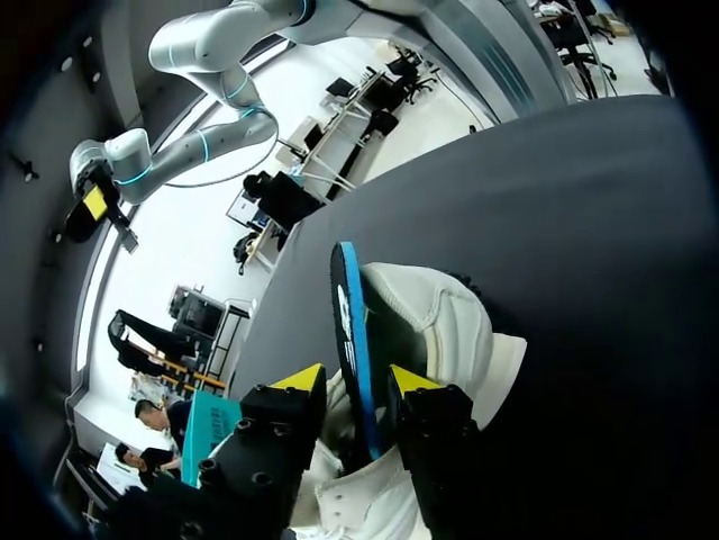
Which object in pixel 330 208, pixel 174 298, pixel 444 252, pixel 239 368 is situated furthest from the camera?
pixel 174 298

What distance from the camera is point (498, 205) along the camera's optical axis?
0.20 m

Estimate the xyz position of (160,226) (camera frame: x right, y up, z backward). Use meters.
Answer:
(-2.440, 0.608, -2.135)

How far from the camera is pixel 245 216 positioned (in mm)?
2690

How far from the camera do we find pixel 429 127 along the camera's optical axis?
2131 mm

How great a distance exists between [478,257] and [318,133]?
3.33 meters

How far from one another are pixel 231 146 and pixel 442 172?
0.54 m

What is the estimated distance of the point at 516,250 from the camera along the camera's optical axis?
0.17m

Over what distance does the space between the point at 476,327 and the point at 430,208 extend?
218 millimetres

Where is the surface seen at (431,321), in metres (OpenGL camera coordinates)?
(0.032, -0.019, -0.098)

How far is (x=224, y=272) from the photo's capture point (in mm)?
2615

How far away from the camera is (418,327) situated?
98mm

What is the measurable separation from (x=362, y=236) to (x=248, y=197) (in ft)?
9.33

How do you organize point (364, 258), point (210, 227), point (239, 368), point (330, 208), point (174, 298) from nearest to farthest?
point (364, 258), point (330, 208), point (239, 368), point (174, 298), point (210, 227)

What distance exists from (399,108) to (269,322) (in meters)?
4.17

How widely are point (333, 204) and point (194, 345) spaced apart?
222.4 centimetres

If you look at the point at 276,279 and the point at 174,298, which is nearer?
the point at 276,279

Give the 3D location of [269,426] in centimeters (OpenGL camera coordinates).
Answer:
(-3.1, -5.4, -6.8)

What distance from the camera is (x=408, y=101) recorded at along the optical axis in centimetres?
316.0

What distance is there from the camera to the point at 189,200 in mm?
2328

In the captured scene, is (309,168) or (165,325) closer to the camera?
(165,325)

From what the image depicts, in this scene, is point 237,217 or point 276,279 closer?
point 276,279

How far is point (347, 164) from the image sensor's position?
138.28 inches
